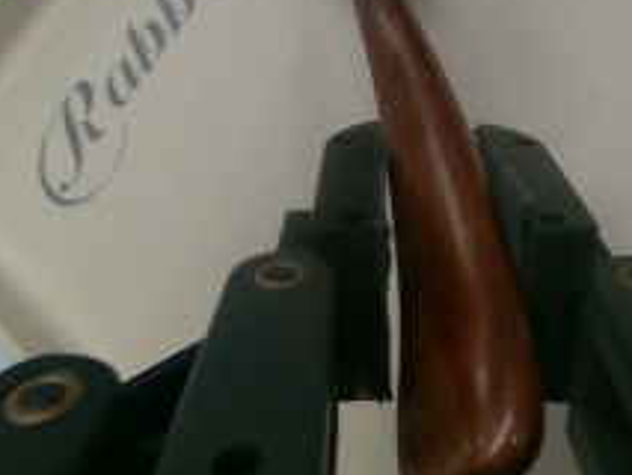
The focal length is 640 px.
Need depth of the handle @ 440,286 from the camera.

Approximately 8.5 cm.

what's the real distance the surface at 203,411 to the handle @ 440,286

Approximately 3.8 cm.

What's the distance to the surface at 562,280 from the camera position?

Approximately 7.8 cm.

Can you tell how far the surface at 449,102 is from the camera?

Approximately 9.7 cm.

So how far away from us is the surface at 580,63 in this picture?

Approximately 12.6 cm.

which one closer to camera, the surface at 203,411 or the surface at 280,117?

The surface at 203,411.

